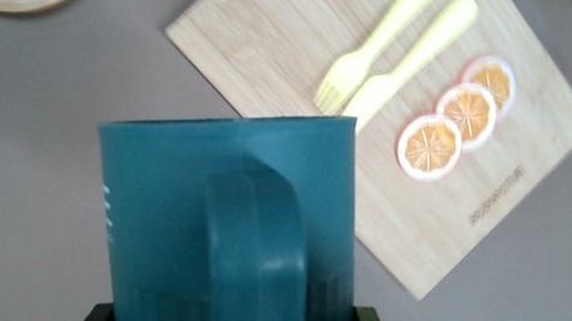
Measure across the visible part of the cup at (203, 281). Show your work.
Actual size ≈ 6.6 cm
Edges: (112, 281), (352, 281)
Size in pixels = 352 - 112 = 240 px
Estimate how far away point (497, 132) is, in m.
0.413
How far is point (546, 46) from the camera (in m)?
0.424
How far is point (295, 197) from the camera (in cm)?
9.8
